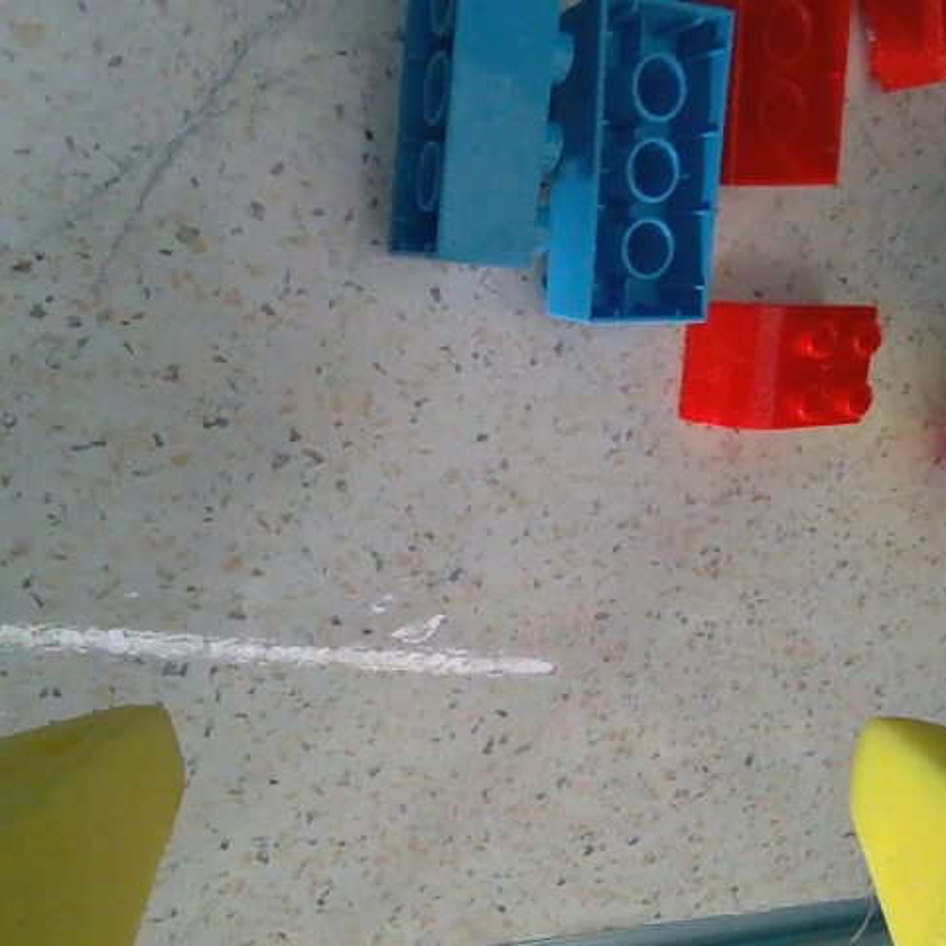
1. Once the photo is flipped top to bottom, which side of the frame holds the white scuff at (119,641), right or left?
Left.
2. Which of the image's two halves, left or right, should you print if you want the white scuff in the print?
Left.
3. If a horizontal line sweeps down the photo from its top edge, which would it touch first, the white scuff or the blue brick at (641,103)?
The blue brick.
4. From the middle of the image, which direction, right or left, should a sideways sweep go so that it meets the blue brick at (641,103) on its way to the border?
Right.
